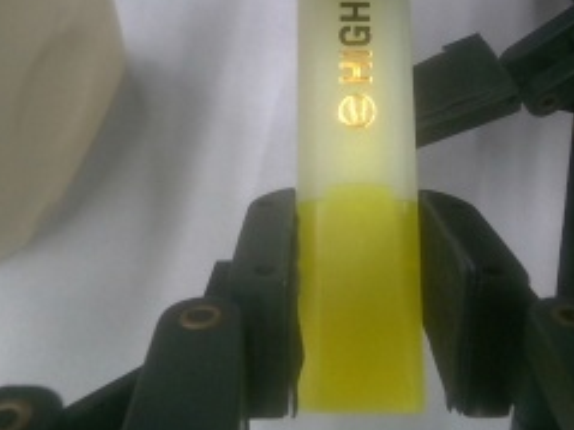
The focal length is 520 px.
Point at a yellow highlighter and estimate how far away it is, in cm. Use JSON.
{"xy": [361, 375], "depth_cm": 8.1}
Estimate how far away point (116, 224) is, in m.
0.151
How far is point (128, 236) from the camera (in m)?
0.151
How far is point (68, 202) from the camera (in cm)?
15.0
